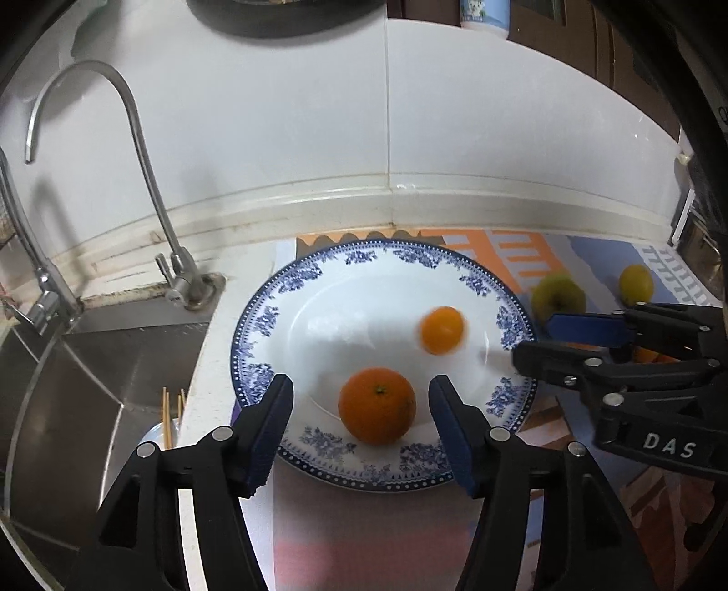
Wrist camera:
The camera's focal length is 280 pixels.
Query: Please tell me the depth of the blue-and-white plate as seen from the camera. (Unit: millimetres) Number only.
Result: 191
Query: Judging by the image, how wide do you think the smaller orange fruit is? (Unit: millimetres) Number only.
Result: 32
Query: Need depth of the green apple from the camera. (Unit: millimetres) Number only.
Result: 169
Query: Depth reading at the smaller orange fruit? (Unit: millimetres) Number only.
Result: 174
